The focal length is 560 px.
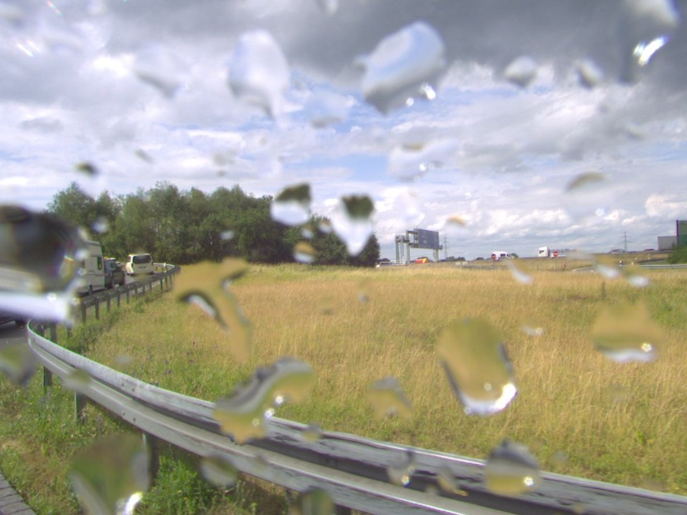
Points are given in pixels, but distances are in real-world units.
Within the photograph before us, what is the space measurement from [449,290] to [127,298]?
13781 millimetres

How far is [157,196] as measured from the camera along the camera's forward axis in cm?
8046

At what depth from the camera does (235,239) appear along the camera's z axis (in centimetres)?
7998

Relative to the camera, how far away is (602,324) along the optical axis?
18.0 m

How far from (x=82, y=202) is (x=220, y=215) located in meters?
20.8

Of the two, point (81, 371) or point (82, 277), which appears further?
point (82, 277)

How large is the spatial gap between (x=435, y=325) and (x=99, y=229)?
74240mm

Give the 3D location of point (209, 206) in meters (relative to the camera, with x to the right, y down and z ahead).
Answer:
(-18.53, -6.84, 79.40)

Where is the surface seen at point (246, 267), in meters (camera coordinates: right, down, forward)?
(-11.38, 1.09, 66.41)

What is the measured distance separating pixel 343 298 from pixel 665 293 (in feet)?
44.4

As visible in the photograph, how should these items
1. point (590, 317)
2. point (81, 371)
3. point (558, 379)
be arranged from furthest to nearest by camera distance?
point (590, 317) → point (558, 379) → point (81, 371)

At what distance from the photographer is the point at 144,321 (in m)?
16.5

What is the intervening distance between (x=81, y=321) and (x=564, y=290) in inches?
798

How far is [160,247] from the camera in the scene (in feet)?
245

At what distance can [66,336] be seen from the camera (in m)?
12.3

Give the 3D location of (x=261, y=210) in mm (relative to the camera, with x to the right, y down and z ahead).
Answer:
(-11035, -5997, 76155)

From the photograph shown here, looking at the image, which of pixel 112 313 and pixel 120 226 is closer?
pixel 112 313

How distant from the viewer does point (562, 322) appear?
18303 mm

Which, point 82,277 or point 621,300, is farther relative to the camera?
point 82,277

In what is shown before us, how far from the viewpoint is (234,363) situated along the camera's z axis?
30.8 ft

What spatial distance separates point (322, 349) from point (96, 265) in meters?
19.6

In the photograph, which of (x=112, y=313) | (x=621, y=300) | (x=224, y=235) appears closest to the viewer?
(x=112, y=313)

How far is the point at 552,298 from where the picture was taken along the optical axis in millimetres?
22895
